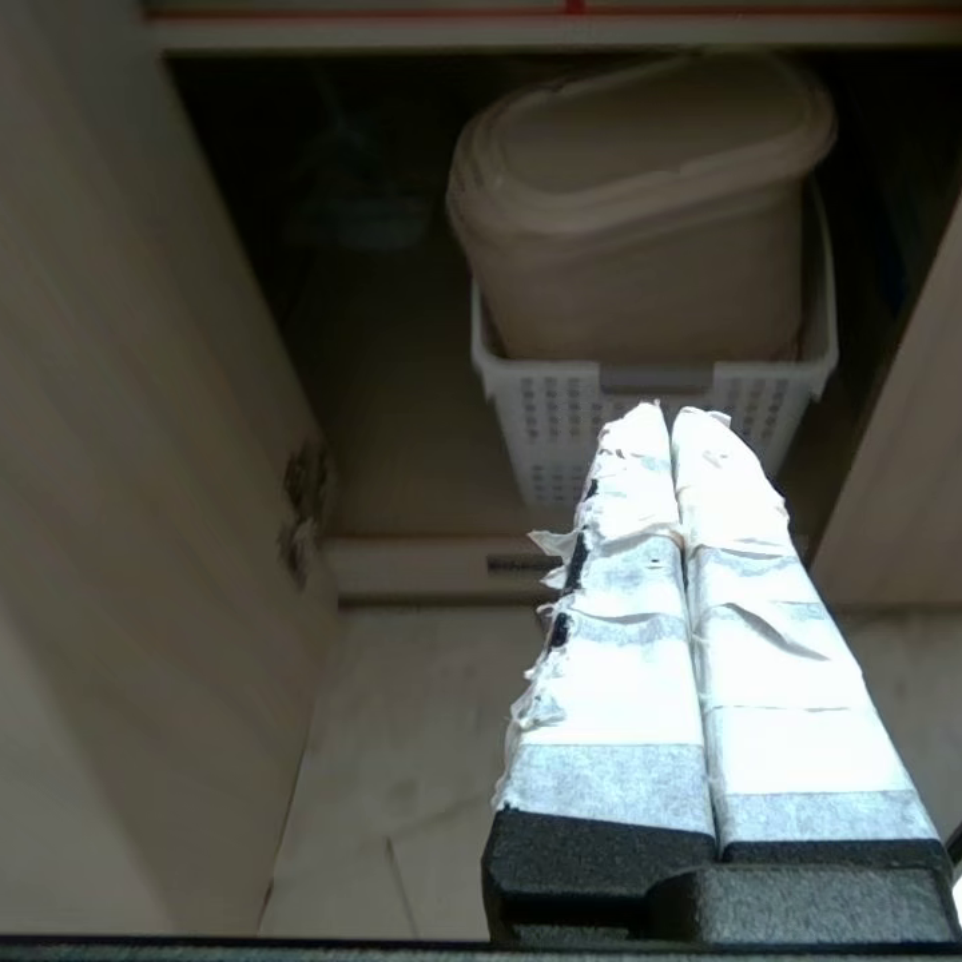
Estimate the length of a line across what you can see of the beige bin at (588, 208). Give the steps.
Real size ≈ 23.1 cm
Endpoints: (449, 208), (800, 208)
Size in pixels = 800 − 449 = 351 px
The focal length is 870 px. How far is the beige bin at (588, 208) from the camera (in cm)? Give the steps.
Distance = focal length × real size / size in pixels = 870 × 23.1 / 351 = 57.3 cm
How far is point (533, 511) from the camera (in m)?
0.769
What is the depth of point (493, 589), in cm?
75.6
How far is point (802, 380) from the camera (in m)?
0.611
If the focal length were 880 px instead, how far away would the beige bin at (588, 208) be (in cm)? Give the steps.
Distance = focal length × real size / size in pixels = 880 × 23.1 / 351 = 57.9 cm
